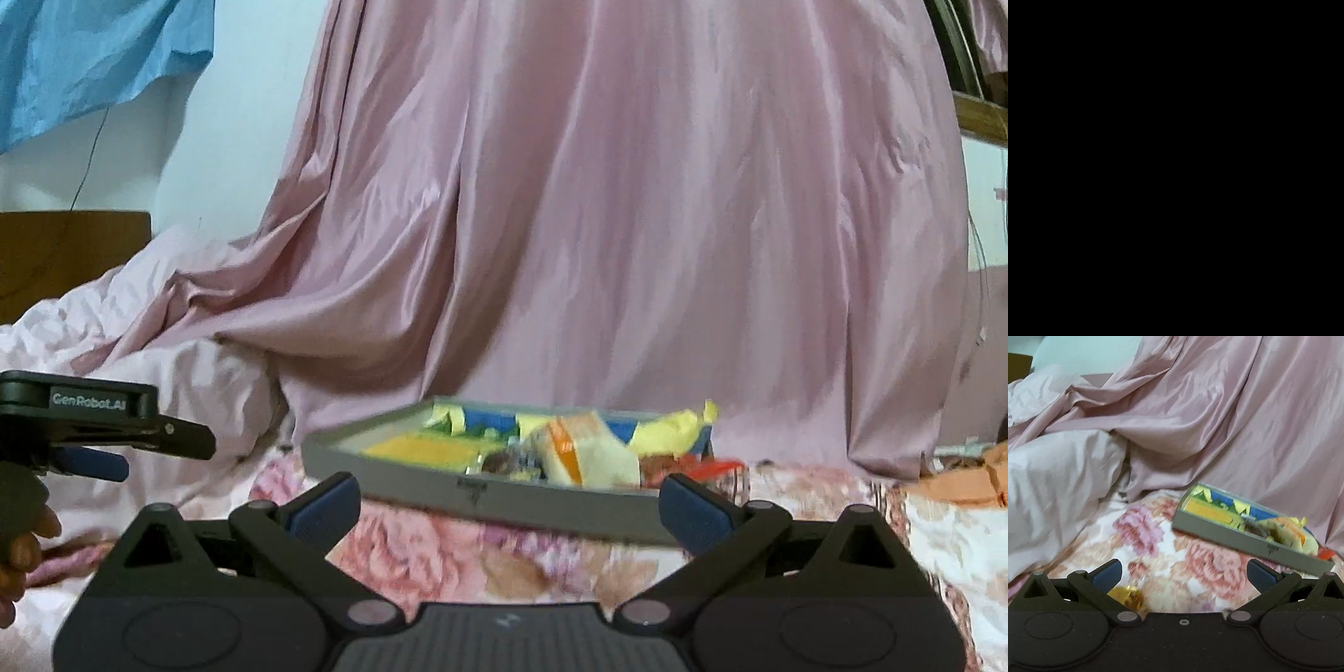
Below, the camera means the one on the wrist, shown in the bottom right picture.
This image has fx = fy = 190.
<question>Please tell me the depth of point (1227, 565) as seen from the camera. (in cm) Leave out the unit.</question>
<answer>33.7</answer>
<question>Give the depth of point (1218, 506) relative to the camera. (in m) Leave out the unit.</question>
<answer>0.501</answer>
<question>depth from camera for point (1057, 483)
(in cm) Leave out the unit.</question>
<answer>24.2</answer>
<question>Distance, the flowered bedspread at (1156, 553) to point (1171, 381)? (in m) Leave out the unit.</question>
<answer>0.449</answer>
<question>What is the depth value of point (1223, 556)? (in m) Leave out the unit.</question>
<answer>0.340</answer>
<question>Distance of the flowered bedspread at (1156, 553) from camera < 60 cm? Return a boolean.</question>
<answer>true</answer>
